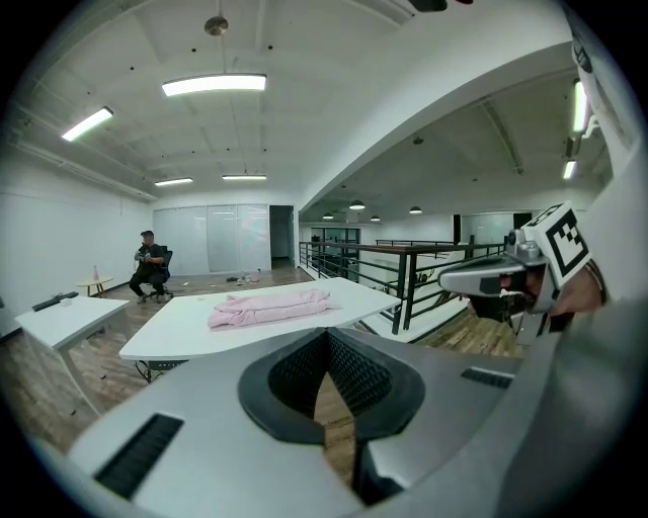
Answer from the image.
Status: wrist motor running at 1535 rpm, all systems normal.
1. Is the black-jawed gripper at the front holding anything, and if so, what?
No, there is nothing between its jaws.
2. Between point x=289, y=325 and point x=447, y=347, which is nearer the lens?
point x=289, y=325
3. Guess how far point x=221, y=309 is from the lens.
50.2 cm
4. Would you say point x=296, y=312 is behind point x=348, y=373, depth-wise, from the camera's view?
yes
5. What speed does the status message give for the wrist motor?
1535 rpm
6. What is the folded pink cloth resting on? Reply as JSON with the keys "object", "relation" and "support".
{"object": "pink cloth", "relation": "on", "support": "white table"}
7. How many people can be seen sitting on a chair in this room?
There is one person sitting on a chair.
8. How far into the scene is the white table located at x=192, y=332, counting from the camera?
37.5 cm
